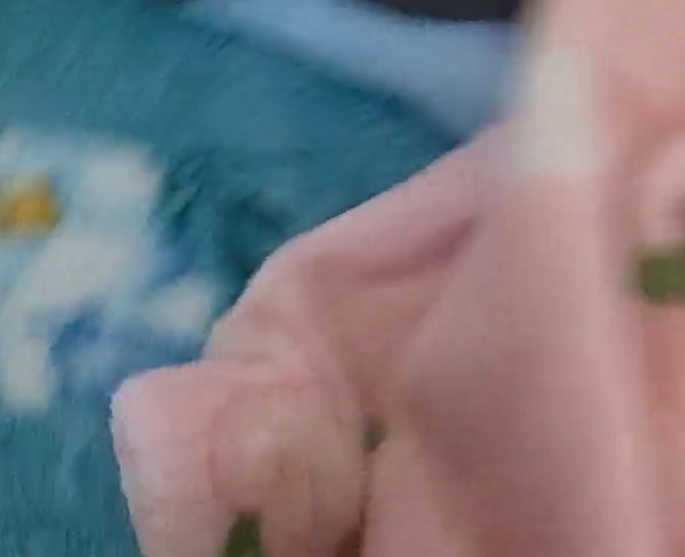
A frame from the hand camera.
Q1. The spot at pixel column 313, row 271 closer than the spot at pixel column 487, row 541?
[A] No [B] Yes
A1. A

Q2. If I'm looking through this camera, how far away is the spot at pixel column 325, row 445?
[A] 22.3 centimetres [B] 10.2 centimetres [C] 4.7 centimetres [D] 48.3 centimetres
A2. B

Q3. Can you tell how far the spot at pixel column 437, row 435 is from the camera?
[A] 2.5 centimetres [B] 5.1 centimetres [C] 10.3 centimetres [D] 1.3 centimetres
A3. C

Q4. Which of the spot at pixel column 477, row 304 or the spot at pixel column 87, row 457 is the shorter distance from the camera?
[A] the spot at pixel column 477, row 304 [B] the spot at pixel column 87, row 457
A4. A

Q5. Quick one: depth of the spot at pixel column 266, row 340?
[A] 51.9 centimetres [B] 24.2 centimetres [C] 11.3 centimetres
A5. C

